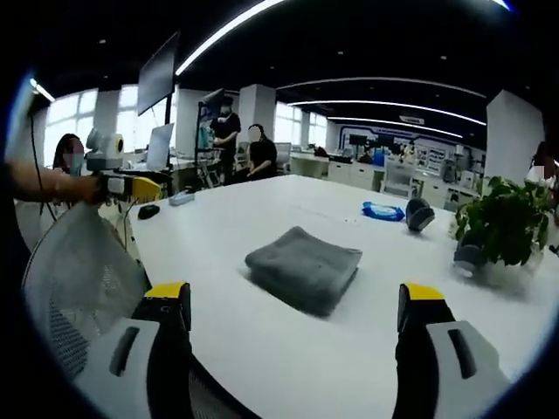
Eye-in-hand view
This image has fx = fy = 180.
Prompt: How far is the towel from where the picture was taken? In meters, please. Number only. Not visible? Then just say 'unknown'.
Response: 0.3

